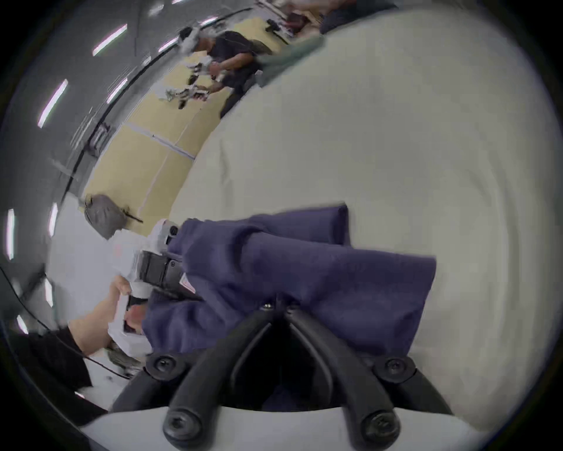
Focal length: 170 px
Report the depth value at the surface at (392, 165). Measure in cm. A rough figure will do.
It's 10 cm away.
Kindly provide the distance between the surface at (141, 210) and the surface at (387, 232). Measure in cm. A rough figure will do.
Estimated: 179 cm.
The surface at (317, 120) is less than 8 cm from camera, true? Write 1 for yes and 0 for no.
0
